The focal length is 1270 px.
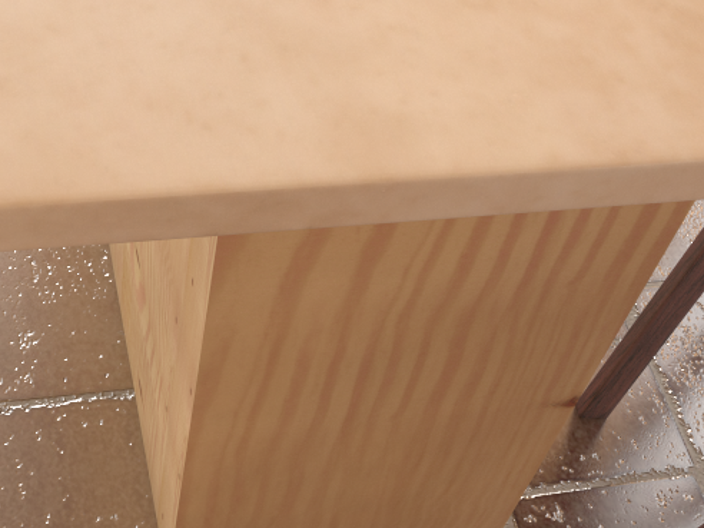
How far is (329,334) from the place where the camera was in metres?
1.46

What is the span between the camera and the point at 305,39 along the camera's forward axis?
0.78 m

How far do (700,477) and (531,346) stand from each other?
2.42ft

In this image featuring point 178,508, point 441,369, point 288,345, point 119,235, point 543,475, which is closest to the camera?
point 119,235

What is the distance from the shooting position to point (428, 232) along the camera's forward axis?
135 centimetres

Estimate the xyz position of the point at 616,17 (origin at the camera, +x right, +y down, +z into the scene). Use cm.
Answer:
(17, -16, 85)

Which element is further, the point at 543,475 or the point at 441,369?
the point at 543,475

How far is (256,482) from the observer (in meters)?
1.70

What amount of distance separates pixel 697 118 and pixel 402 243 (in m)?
0.58

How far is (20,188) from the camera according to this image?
0.67m

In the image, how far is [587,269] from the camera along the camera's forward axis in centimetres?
148

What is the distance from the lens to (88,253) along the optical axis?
224 cm

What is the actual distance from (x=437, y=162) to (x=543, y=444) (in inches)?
45.0

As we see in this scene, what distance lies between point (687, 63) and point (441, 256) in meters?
0.58

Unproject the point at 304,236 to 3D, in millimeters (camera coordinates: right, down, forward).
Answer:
(-50, -28, 1306)

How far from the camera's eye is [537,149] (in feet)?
2.48

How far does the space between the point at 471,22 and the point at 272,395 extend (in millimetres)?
797

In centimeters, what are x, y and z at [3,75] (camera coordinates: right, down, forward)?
(-20, -11, 72)

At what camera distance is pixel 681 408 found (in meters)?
2.26

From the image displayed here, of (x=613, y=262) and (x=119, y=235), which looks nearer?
(x=119, y=235)

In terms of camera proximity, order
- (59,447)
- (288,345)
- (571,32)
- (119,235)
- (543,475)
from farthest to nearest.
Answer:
1. (543,475)
2. (59,447)
3. (288,345)
4. (571,32)
5. (119,235)

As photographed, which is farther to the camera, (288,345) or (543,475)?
(543,475)

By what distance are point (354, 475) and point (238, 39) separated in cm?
107
